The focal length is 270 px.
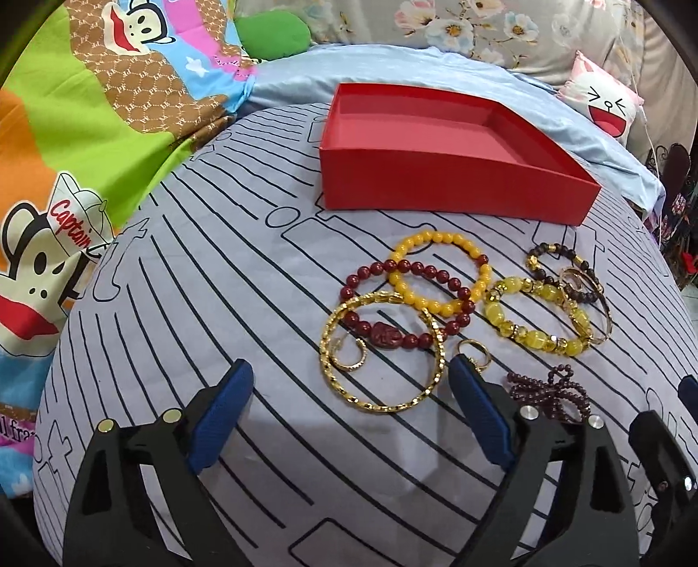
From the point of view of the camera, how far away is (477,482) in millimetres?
86

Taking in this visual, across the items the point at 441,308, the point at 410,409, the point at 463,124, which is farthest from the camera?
the point at 463,124

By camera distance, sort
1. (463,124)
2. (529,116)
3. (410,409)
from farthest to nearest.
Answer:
(529,116) → (463,124) → (410,409)

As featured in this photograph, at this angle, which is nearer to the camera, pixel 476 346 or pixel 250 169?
pixel 476 346

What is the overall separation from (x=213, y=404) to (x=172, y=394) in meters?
0.062

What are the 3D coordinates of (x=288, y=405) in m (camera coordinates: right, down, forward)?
(-0.028, 0.056, 0.113)

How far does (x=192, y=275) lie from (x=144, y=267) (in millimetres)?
53

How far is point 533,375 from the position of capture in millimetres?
115

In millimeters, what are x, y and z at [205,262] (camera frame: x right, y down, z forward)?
(-98, -14, 165)

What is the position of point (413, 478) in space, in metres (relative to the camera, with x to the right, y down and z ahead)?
(0.028, 0.084, 0.091)

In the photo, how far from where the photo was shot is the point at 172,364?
4.78 inches

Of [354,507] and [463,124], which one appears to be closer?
[354,507]

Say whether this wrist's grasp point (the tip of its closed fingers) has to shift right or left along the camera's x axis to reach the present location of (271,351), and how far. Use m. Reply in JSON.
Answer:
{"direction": "left", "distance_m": 0.039}

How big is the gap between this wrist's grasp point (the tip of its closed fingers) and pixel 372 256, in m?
0.064

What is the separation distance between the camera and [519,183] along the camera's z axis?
0.510ft

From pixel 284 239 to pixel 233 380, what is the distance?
105 mm

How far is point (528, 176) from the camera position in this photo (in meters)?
0.150

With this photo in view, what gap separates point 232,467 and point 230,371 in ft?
0.158

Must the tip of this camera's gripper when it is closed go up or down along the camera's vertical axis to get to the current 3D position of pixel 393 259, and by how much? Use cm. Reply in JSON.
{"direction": "up", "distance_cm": 4.9}

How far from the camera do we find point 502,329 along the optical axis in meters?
0.129

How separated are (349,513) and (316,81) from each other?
22.49 inches

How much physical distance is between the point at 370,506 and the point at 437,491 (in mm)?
30

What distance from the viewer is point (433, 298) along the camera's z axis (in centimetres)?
14.6

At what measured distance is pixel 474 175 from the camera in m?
0.156

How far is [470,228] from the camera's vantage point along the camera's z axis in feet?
0.588

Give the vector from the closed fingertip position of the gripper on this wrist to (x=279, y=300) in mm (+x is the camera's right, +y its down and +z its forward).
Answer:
(-39, -25, 16)

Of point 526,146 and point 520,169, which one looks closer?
point 520,169
